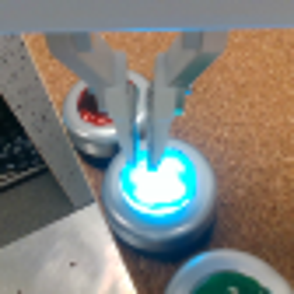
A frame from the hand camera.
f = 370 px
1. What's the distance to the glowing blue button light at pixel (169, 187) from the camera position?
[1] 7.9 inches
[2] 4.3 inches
[1]
